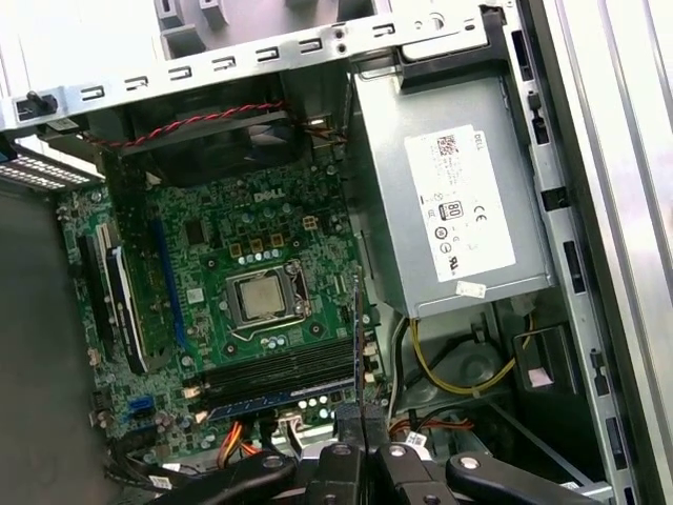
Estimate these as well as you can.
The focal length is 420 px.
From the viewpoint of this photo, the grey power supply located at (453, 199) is 0.22 meters away.
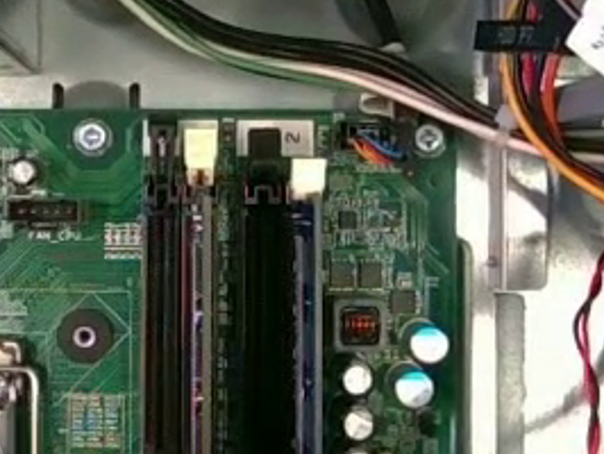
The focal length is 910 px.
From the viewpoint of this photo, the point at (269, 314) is 0.19 meters away.
